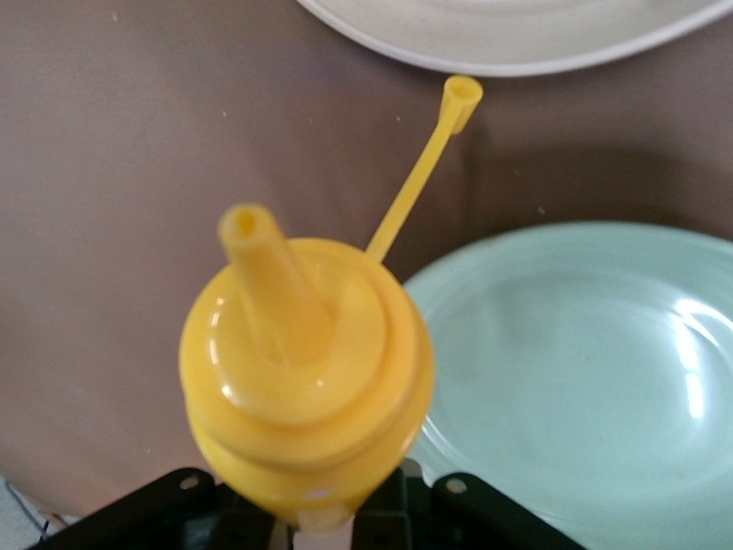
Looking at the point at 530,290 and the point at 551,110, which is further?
the point at 530,290

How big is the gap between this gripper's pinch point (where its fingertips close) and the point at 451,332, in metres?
0.074

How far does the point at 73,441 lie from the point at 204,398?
1.611ft

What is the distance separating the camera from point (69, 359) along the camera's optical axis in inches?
14.36

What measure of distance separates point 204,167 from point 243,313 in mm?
157

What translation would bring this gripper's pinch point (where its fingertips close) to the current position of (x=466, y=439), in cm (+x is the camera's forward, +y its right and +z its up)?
(8.0, 6.5, -3.0)

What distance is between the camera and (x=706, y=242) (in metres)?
0.142

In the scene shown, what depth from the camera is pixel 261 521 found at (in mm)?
90

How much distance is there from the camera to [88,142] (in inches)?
9.16

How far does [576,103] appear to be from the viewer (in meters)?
0.149

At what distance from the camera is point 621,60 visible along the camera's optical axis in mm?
139

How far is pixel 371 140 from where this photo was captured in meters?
0.180

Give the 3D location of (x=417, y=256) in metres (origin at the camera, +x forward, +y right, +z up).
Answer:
(0.200, 0.022, 0.009)

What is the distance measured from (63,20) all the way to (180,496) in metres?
0.215

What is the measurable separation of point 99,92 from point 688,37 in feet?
0.794

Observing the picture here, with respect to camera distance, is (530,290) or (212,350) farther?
(530,290)

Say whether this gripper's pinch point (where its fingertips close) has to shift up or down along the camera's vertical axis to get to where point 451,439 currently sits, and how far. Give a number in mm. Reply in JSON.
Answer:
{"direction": "down", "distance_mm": 31}

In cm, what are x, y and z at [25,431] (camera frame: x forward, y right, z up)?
(48.7, -38.1, -17.2)

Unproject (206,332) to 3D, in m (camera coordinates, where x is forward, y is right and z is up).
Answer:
(0.083, -0.030, -0.011)

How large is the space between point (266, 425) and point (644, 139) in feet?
0.489

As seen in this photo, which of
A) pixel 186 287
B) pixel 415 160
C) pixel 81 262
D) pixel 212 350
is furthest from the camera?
pixel 81 262

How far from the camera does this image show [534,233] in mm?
161

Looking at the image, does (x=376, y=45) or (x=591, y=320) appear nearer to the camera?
(x=376, y=45)

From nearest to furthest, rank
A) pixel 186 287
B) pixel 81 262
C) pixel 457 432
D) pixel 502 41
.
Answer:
pixel 502 41
pixel 457 432
pixel 186 287
pixel 81 262

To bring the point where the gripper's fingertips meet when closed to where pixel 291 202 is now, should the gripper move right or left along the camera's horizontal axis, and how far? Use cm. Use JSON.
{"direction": "left", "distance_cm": 2.6}

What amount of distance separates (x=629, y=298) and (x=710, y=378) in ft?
0.166

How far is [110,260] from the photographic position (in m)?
0.278
